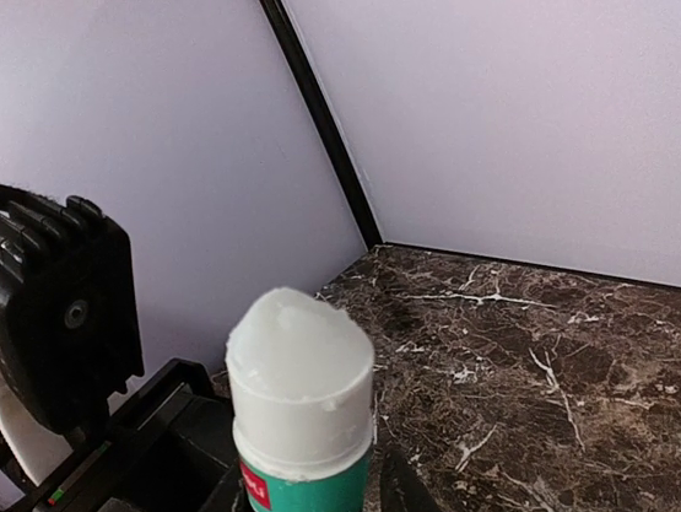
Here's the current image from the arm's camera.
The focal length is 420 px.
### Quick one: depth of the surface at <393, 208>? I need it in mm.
892

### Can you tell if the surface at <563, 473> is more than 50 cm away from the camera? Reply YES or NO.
NO.

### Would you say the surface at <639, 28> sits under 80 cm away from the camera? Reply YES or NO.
YES.

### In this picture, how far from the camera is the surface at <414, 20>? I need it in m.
0.577

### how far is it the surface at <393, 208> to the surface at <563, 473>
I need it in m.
0.647

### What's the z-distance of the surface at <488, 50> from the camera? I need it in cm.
52.2

